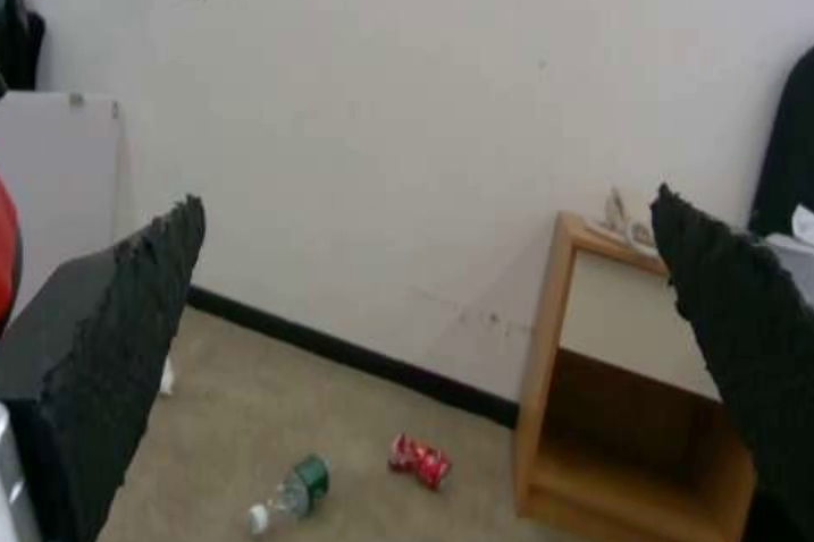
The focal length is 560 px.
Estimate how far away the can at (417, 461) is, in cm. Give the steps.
Actual span ≈ 12.2 cm
Edge pixels: (390, 448), (446, 475)
Span in the image = √((446 - 390)² + (475 - 448)²) = 62 px
Depth = focal length × actual span / span in the image = 560 × 12.2 / 62 = 110.2 cm
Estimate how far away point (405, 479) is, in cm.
114.4
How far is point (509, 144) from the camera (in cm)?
138.2
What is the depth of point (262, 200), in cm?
152.9
